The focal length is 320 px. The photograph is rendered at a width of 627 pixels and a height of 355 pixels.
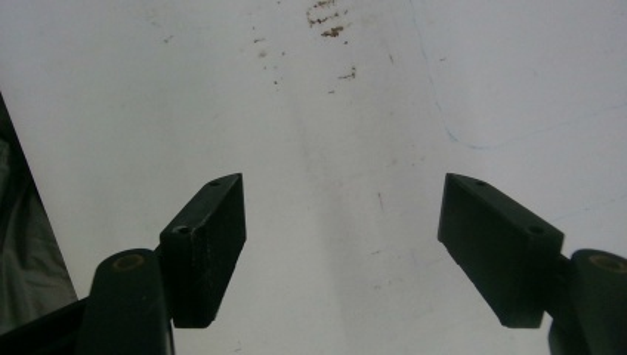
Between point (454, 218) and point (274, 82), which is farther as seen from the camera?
point (274, 82)

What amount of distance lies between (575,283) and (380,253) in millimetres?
188

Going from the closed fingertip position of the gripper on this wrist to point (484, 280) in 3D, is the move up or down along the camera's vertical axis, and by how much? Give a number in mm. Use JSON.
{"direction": "down", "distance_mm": 20}

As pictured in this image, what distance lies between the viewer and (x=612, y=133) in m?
0.251

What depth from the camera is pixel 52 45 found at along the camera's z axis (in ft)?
0.735

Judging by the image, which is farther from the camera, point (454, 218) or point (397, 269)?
point (397, 269)

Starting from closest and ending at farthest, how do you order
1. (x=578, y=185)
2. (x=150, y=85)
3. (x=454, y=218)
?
(x=454, y=218)
(x=150, y=85)
(x=578, y=185)

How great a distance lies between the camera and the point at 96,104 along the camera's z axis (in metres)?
0.228

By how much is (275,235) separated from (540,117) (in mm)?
223

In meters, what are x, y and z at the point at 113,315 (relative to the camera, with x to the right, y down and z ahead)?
(-0.033, 0.023, 0.053)

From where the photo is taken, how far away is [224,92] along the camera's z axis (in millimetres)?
232

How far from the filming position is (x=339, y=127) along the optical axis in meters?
0.239

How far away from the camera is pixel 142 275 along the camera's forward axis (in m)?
0.062

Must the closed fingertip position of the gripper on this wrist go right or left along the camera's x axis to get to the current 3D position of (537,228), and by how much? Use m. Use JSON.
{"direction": "right", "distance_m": 0.040}

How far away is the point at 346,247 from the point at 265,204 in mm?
69

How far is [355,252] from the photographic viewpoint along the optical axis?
0.802 feet

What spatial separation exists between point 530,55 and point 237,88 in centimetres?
22.3

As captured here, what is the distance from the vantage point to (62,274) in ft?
0.848

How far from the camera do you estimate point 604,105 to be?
0.249m

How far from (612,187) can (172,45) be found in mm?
354

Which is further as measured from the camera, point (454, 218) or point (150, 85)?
point (150, 85)

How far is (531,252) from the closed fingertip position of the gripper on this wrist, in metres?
0.059

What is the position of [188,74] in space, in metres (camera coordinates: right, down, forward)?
(-0.089, -0.074, 0.230)

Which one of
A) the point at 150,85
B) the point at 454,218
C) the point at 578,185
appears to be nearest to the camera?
the point at 454,218

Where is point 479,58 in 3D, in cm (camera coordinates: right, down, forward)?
(12.6, -9.0, 24.2)

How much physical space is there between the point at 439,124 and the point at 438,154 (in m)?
0.022

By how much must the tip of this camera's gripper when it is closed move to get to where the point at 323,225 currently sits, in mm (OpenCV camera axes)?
(-1, 30, 130)
